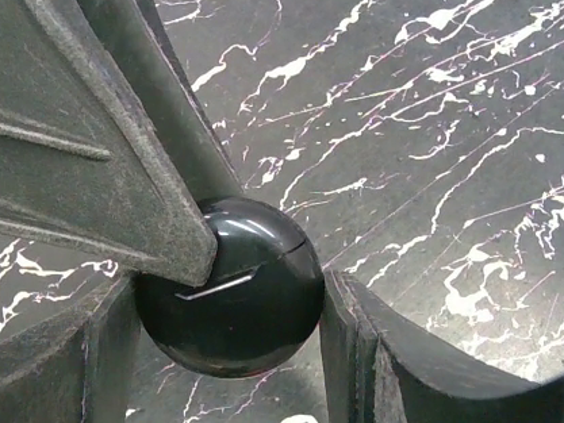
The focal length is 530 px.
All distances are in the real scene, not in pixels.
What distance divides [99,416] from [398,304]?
21.4 cm

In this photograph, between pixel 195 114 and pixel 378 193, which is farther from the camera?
pixel 378 193

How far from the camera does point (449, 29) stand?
14.40 inches

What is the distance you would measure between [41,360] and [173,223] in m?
0.05

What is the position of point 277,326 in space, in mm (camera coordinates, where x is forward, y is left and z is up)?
(133, 1, -29)

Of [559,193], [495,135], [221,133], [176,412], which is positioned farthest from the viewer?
[221,133]

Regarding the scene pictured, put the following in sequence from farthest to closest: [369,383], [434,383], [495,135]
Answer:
[495,135]
[369,383]
[434,383]

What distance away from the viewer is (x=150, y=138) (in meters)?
0.12

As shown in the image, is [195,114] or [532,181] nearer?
[195,114]

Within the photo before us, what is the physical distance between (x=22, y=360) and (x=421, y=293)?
0.801ft

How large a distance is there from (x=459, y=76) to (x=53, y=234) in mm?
298

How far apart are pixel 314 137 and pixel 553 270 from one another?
0.16 metres

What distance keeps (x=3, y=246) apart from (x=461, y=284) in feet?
0.93

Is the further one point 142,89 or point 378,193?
point 378,193

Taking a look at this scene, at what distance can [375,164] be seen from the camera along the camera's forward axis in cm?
33.0

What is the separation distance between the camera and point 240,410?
0.28 m

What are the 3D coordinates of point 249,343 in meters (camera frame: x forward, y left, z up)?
(0.133, 0.008, -0.033)

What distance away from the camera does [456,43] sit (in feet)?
1.18

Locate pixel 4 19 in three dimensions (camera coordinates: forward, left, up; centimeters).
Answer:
(11.0, 5.8, 4.0)

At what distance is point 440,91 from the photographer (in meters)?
0.35

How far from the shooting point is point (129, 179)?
119 millimetres

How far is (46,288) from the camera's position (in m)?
0.32

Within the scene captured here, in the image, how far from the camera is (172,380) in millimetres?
290
